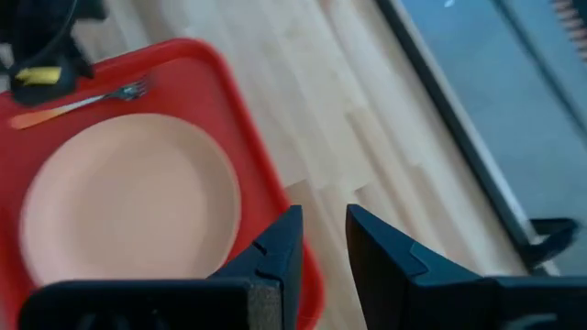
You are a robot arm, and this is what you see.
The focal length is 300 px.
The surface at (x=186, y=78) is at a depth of 44.7cm.
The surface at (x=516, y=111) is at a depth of 149.5cm.
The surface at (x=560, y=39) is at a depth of 162.4cm.
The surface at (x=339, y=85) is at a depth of 47.3cm.
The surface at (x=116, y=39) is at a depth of 45.2cm.
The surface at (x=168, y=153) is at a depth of 41.2cm.
